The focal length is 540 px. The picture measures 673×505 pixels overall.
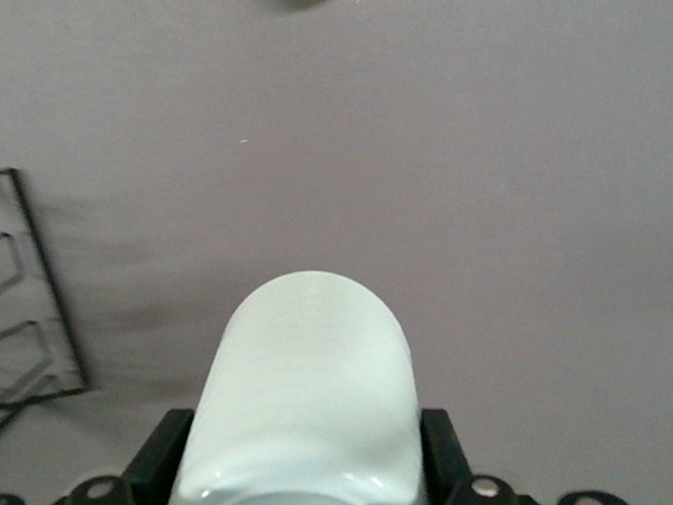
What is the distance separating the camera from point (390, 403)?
5.11 inches

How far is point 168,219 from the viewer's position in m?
0.49

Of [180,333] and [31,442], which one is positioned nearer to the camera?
[180,333]

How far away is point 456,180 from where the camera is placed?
1.584 ft

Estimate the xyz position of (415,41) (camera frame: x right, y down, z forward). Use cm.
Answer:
(6.6, -17.5, 44.8)

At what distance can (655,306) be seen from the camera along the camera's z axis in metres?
0.52

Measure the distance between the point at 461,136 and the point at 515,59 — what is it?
2.99 inches

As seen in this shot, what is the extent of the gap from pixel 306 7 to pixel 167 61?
124mm

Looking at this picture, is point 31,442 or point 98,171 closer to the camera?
point 98,171

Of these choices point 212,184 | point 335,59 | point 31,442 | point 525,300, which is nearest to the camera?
point 335,59

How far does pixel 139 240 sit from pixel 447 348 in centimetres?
31.0

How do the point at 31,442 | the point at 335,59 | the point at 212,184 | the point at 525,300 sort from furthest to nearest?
the point at 31,442 → the point at 525,300 → the point at 212,184 → the point at 335,59

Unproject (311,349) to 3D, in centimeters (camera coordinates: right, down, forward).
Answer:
(-0.6, 2.4, 13.7)

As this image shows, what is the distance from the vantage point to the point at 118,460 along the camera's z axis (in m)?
0.57

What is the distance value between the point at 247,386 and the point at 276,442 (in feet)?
0.07

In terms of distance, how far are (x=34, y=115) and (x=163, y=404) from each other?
29.7 centimetres

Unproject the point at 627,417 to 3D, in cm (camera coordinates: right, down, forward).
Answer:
(30.0, 17.0, 55.9)

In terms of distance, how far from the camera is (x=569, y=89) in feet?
1.51

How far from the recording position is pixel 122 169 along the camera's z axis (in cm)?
47.6

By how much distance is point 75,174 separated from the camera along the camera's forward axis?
0.48 metres

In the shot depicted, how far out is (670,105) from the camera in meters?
0.47

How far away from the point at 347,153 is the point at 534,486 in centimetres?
40.8

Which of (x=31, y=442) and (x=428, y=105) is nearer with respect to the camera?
(x=428, y=105)
